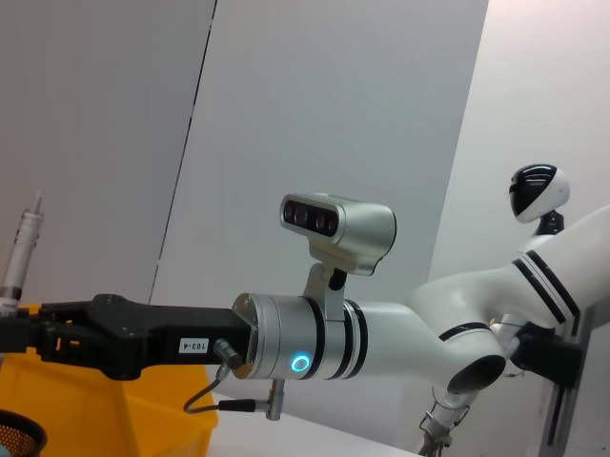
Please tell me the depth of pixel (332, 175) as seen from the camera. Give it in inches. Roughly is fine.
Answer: approx. 34 inches
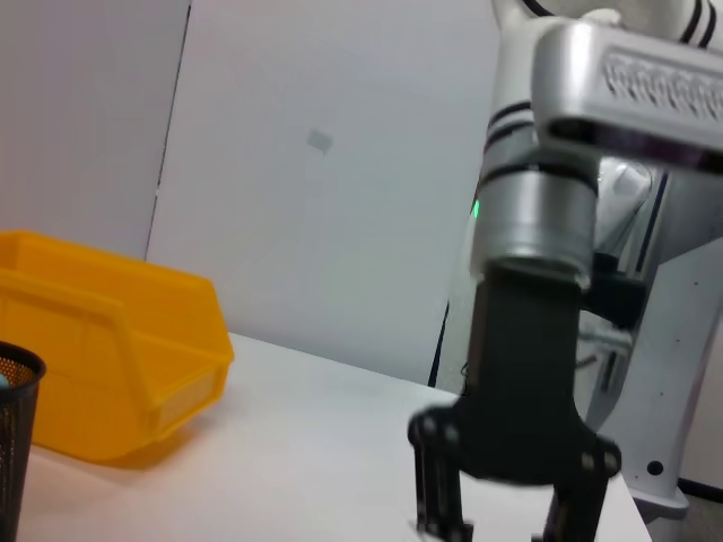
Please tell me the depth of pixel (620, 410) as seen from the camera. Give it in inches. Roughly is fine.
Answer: approx. 79 inches
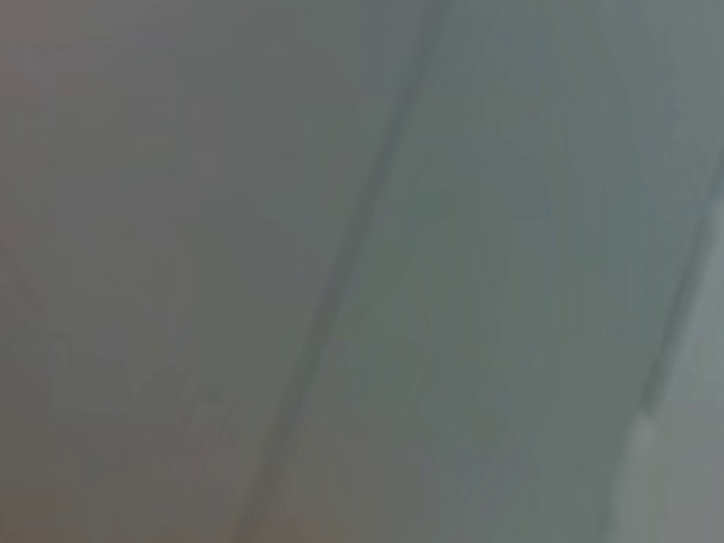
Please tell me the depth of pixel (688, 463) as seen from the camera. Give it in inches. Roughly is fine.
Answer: approx. 35 inches
